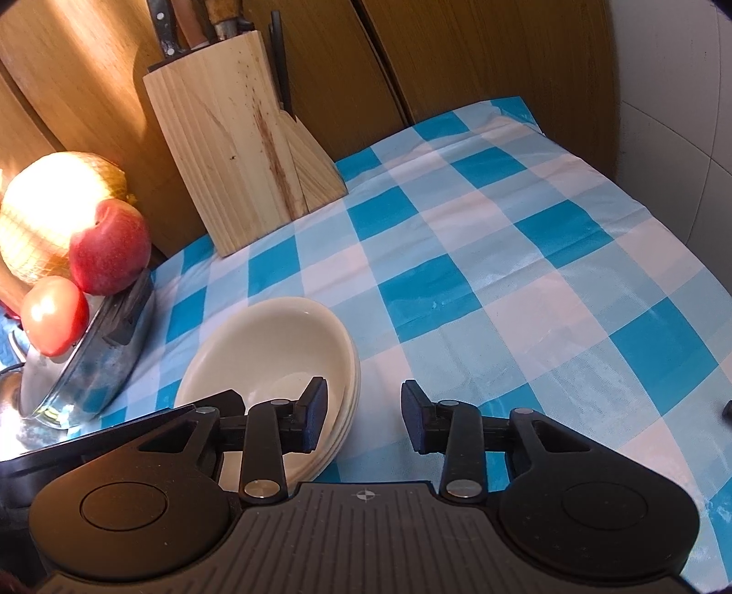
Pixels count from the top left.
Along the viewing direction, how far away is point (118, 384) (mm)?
The camera is 276 millimeters from point (118, 384).
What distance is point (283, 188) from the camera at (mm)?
Looks like 316 millimeters.
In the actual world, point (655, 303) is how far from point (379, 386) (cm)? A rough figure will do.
Looks like 18 centimeters.
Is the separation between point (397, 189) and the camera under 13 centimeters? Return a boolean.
false
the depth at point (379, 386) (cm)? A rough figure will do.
About 19 centimeters from the camera.
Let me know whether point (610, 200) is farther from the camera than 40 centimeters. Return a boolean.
false
